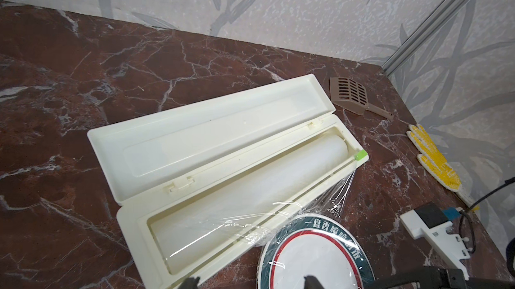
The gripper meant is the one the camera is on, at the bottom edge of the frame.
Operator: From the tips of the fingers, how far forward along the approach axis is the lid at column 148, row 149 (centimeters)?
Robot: Approximately 14.2 cm.
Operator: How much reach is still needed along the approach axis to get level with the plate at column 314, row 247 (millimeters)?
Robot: 167 mm.
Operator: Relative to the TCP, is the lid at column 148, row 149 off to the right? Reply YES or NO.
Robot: NO.
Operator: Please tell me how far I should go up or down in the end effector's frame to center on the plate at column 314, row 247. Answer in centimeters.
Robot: Shift 15.0 cm down.
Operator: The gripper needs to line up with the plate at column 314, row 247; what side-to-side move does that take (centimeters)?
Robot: Just about 9.6 cm right.
